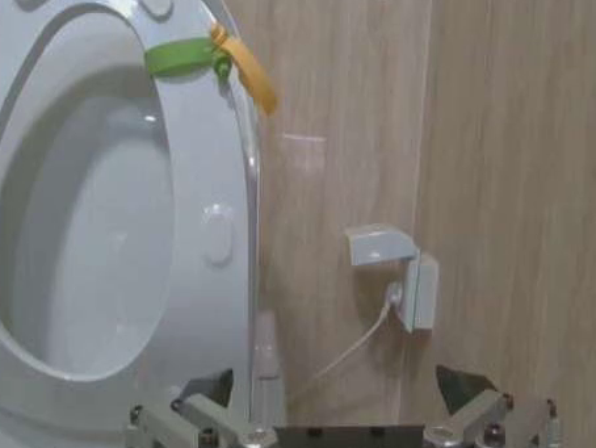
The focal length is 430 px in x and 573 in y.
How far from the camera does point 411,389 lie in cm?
81.6

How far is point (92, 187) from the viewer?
552 mm

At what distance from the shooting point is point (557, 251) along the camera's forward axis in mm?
449

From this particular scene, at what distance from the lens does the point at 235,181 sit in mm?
448

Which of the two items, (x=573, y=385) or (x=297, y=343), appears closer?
(x=573, y=385)

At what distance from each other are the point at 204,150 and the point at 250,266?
0.340 feet

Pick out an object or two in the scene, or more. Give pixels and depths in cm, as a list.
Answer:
- lid (82, 218): 54.7 cm

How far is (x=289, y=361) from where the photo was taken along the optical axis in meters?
0.841

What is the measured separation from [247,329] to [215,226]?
0.083 meters

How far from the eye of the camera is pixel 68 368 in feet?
1.752

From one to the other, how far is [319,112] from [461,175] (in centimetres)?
27.8

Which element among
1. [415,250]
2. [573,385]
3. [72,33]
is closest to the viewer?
[573,385]

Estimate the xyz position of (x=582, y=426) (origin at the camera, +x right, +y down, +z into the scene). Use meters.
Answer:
(0.278, 0.148, 0.393)

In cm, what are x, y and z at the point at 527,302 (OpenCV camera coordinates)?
(28.0, 7.2, 50.2)

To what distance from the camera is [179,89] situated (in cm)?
47.2

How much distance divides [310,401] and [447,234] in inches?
14.61

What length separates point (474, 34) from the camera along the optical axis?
2.302 ft

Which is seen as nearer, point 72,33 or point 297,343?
point 72,33
